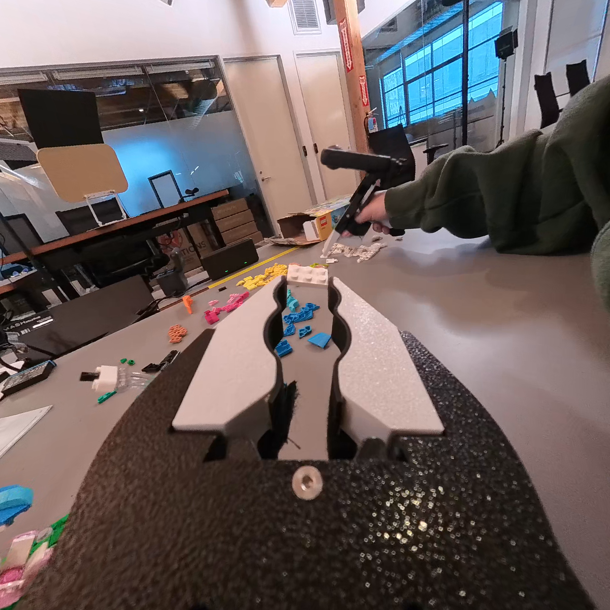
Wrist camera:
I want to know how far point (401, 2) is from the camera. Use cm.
about 351.4 centimetres

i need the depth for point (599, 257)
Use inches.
about 7.5 inches

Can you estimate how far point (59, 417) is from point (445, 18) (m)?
about 6.628 metres

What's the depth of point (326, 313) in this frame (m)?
about 0.327 metres

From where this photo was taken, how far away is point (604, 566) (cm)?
about 10.0 centimetres

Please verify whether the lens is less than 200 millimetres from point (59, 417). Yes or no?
no

